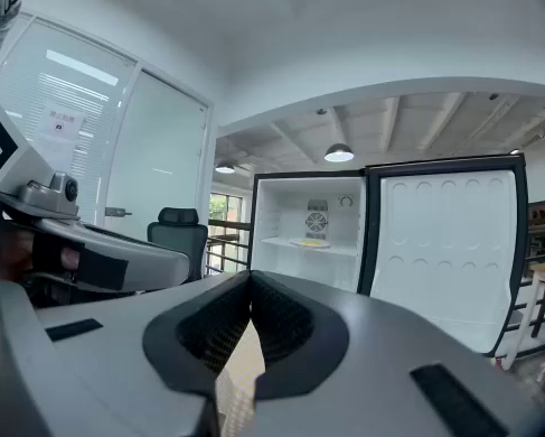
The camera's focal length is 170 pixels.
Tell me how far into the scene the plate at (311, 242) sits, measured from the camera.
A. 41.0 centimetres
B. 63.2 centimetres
B
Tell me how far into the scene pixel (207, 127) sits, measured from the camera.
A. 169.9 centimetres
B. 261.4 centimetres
A
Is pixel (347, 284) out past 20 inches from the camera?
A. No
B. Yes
B
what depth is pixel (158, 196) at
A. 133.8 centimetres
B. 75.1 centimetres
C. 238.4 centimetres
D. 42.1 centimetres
A
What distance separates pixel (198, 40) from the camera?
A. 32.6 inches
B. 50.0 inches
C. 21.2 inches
B
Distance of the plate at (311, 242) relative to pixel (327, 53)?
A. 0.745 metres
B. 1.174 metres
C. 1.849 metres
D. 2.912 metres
C
